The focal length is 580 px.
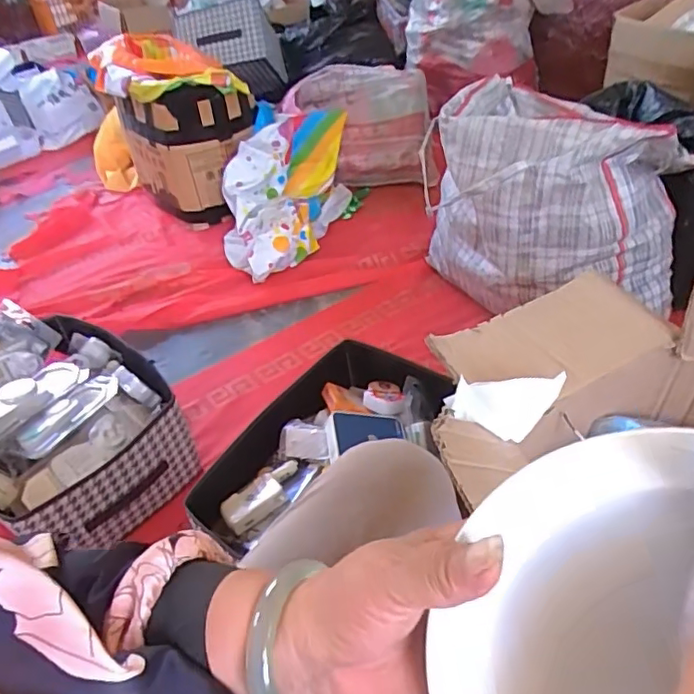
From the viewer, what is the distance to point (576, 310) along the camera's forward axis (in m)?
0.762

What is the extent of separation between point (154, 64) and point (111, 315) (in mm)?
968

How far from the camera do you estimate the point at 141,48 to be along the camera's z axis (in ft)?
6.304

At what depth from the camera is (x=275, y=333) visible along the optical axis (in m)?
1.379

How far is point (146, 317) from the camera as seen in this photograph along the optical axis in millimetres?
1471

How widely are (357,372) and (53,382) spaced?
535 mm

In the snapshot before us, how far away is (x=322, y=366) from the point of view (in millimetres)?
1001

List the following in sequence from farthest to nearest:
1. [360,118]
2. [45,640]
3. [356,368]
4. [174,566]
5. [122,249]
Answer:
1. [360,118]
2. [122,249]
3. [356,368]
4. [174,566]
5. [45,640]

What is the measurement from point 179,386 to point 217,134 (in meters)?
0.859

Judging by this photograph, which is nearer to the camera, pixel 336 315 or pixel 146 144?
pixel 336 315

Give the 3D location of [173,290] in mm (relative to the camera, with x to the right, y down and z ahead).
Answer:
(-464, -151, 1551)

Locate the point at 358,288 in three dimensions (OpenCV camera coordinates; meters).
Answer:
(0.030, -0.152, 1.505)

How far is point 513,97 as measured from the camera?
4.194 ft

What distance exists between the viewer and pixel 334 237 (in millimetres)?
1657

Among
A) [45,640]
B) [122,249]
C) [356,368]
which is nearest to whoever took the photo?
[45,640]

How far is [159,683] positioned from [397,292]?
1.254m

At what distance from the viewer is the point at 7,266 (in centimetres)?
175.0

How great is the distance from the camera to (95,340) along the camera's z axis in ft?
3.720

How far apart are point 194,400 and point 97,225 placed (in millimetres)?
991

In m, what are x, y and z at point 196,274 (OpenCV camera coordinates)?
(-0.409, -0.197, 1.574)

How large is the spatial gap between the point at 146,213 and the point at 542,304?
4.977ft

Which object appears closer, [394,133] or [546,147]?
[546,147]

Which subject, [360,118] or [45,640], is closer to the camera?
[45,640]
